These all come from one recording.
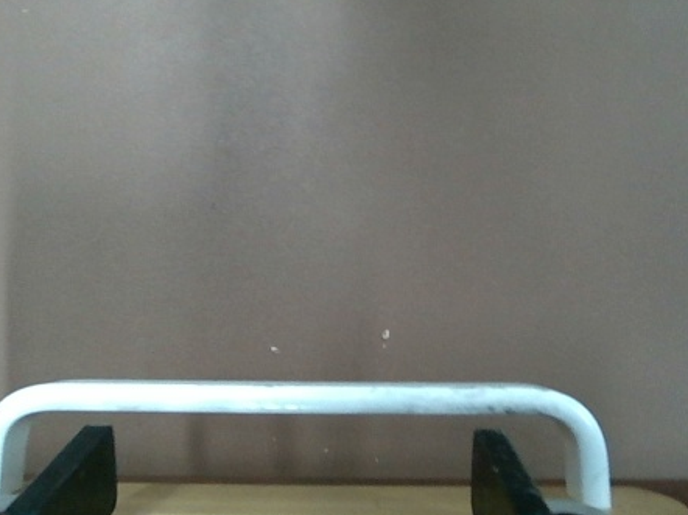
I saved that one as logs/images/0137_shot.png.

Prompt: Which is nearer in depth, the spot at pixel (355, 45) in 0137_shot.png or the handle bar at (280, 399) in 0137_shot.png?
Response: The handle bar at (280, 399) in 0137_shot.png

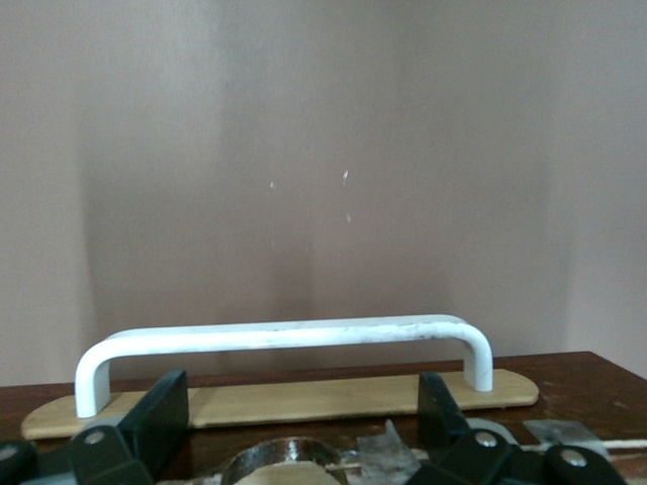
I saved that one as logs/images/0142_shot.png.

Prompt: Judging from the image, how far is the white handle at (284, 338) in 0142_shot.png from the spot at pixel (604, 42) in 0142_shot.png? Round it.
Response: 33 cm

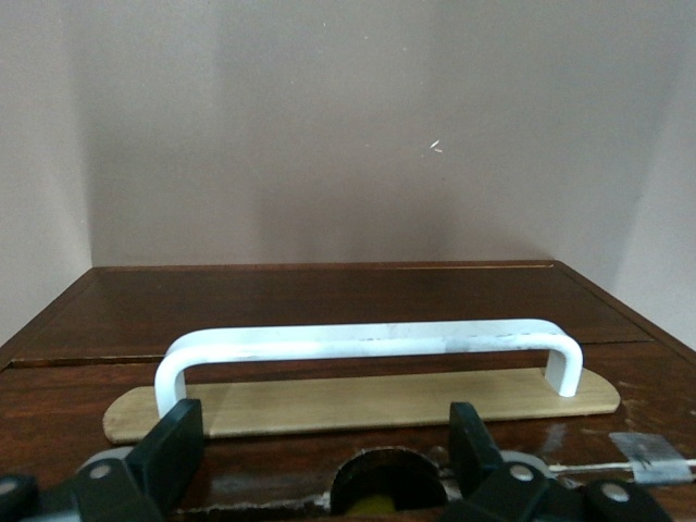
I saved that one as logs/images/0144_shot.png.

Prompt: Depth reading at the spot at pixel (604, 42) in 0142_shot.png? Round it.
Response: 30 cm

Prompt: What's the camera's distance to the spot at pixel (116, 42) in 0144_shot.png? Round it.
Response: 24 cm

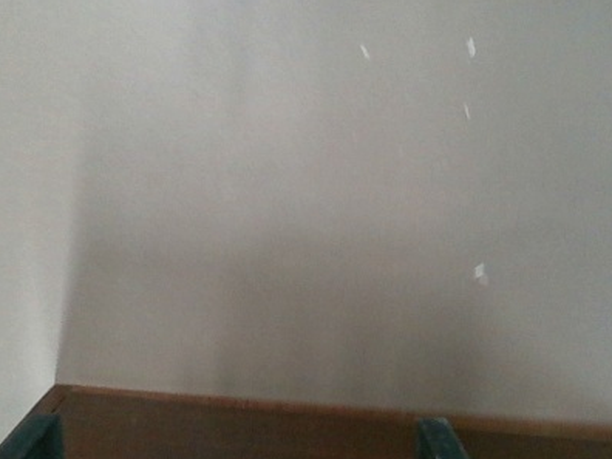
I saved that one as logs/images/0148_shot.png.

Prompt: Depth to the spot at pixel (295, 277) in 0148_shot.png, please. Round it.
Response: 34 cm

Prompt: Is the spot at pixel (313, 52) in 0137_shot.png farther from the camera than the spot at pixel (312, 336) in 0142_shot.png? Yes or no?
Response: Yes

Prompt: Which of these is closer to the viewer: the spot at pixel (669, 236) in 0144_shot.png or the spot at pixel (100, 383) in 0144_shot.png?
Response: The spot at pixel (100, 383) in 0144_shot.png

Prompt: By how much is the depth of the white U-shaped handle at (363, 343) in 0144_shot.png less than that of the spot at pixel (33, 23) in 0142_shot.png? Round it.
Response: 11 cm

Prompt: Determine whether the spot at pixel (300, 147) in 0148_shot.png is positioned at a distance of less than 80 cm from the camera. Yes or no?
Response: Yes

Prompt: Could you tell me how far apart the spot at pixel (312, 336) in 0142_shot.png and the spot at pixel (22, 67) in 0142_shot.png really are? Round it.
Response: 27 cm

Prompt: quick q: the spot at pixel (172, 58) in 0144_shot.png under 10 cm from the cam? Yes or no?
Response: No

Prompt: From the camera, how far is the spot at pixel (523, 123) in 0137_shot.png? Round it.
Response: 30 cm

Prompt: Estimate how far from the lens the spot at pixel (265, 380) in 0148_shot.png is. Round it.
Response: 35 cm

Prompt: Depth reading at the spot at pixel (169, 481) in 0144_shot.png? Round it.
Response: 12 cm

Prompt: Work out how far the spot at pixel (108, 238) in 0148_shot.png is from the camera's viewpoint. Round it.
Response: 33 cm

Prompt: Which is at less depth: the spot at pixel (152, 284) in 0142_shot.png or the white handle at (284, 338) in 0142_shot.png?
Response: The white handle at (284, 338) in 0142_shot.png

